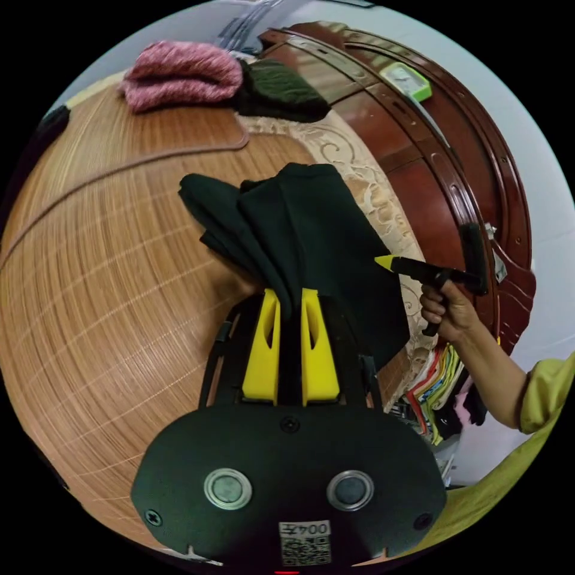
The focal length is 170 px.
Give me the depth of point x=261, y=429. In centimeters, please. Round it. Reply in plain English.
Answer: The image puts point x=261, y=429 at a depth of 4 cm.
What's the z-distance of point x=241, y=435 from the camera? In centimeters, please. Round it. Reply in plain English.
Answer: From the viewpoint of this photo, point x=241, y=435 is 4 cm away.
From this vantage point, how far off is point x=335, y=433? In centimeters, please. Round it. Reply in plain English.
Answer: The range from the camera to point x=335, y=433 is 4 cm.
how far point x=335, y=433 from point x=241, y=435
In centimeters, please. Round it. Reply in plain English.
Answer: Taking depth into account, point x=335, y=433 and point x=241, y=435 are 3 cm apart.
